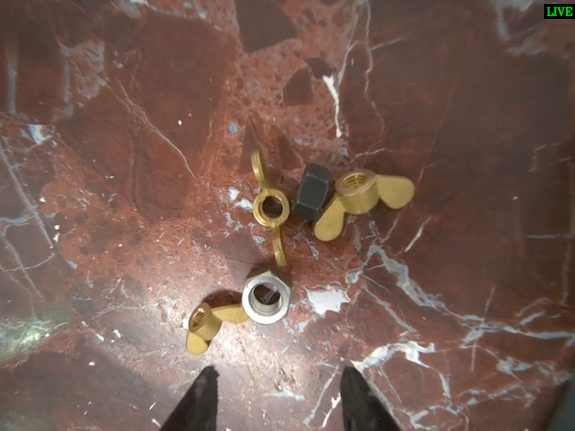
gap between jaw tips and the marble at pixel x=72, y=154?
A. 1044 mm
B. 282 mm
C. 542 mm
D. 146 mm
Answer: D. 146 mm
